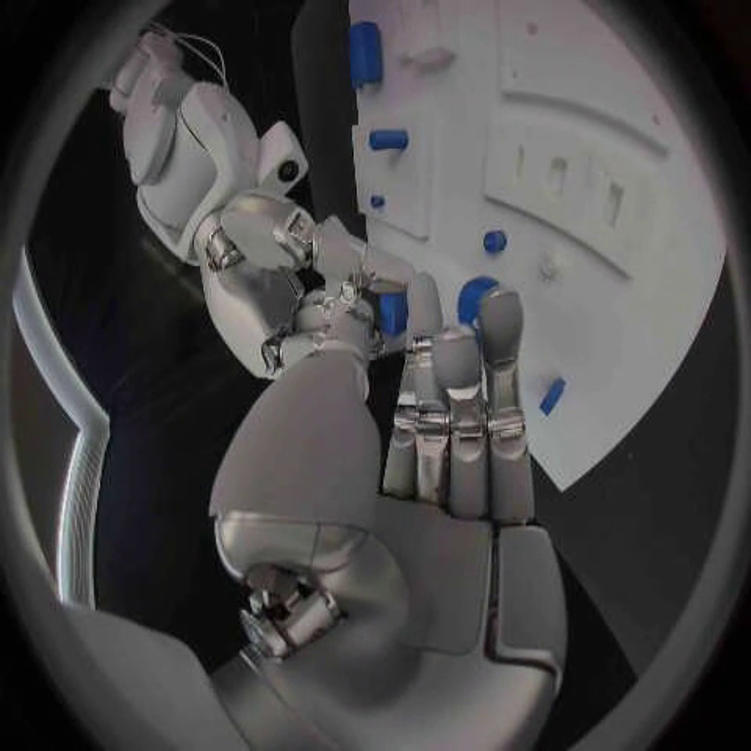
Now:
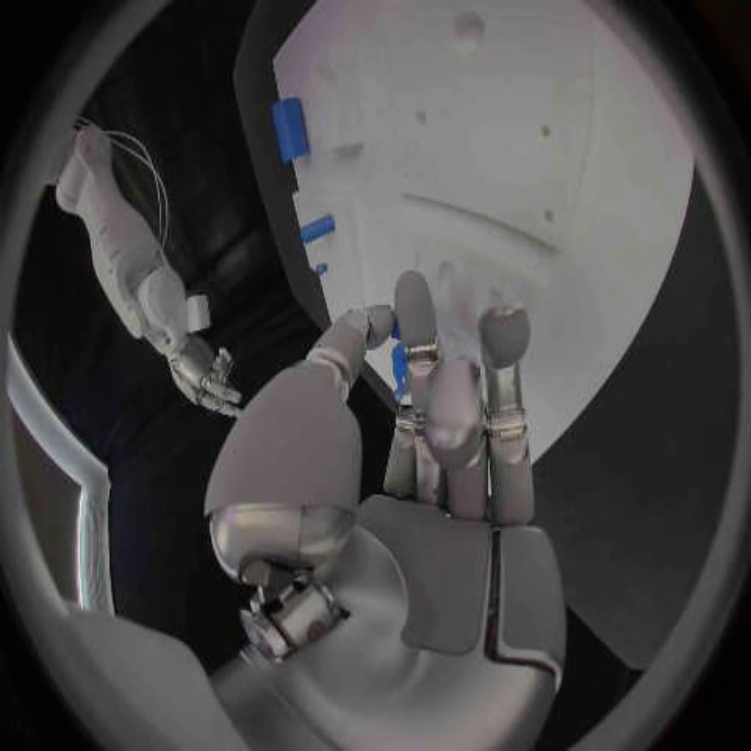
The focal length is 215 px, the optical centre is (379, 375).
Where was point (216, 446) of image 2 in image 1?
[223, 414]
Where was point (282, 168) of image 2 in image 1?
[339, 109]
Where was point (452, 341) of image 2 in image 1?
[548, 263]
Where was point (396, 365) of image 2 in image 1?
[464, 304]
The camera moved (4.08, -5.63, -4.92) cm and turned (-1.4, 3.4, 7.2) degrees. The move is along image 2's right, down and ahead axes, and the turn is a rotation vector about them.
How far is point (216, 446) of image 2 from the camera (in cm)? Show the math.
Same point in image 1: (223, 414)
Lens distortion: too large to triangulate
Depth by eye ≈ 79.4 cm
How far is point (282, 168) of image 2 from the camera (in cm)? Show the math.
Same point in image 1: (339, 109)
Lens distortion: too large to triangulate
Depth by eye ≈ 26.9 cm
